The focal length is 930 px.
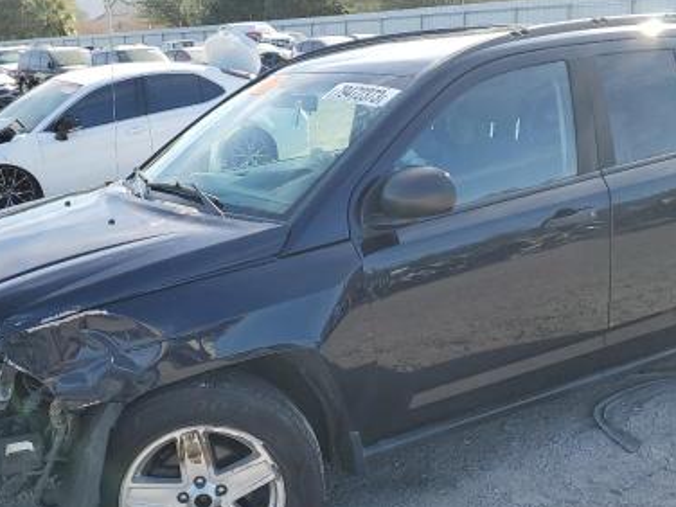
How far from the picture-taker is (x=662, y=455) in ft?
13.3

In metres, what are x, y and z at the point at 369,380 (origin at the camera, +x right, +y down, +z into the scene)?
(0.11, 0.46, 3.36)

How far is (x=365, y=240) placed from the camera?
3.36 m

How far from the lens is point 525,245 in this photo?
3673 mm

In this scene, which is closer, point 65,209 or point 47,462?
point 47,462

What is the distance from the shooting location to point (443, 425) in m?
3.60

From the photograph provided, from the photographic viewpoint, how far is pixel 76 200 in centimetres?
437

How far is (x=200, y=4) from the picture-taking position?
6215 centimetres

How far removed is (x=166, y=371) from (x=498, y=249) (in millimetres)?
1393

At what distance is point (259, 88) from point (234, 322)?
185 cm

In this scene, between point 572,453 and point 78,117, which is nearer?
point 572,453

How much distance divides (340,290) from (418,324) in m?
0.36

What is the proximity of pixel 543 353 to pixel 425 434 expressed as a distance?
2.13 feet

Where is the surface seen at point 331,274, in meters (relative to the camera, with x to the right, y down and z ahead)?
(-0.02, 0.07, 3.27)

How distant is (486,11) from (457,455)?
3623cm

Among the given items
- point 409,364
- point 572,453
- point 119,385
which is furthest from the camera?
point 572,453

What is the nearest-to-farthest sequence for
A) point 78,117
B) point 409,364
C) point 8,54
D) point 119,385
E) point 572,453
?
point 119,385 < point 409,364 < point 572,453 < point 78,117 < point 8,54

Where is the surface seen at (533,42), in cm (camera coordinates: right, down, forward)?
(82, -89, 395)

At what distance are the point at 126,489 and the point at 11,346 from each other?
0.60 m

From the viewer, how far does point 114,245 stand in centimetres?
336

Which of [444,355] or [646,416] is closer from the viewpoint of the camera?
[444,355]

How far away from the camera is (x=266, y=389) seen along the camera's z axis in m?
3.21

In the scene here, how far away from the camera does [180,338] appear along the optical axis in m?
3.01
